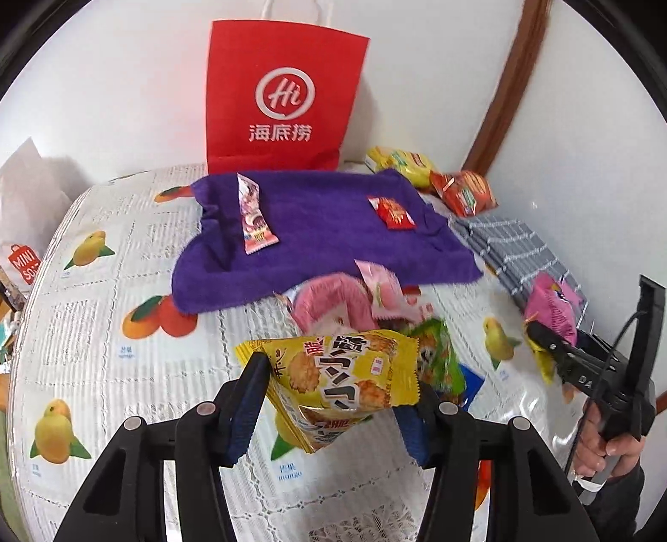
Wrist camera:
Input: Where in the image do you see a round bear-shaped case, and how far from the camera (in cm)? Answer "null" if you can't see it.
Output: null
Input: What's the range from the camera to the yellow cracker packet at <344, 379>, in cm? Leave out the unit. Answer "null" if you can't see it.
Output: 8.7
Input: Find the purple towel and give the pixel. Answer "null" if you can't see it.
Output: <322, 234>
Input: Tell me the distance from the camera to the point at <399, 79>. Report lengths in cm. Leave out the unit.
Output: 43.9
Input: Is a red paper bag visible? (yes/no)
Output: Yes.
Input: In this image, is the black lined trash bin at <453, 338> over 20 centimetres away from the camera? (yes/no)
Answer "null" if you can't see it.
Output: null
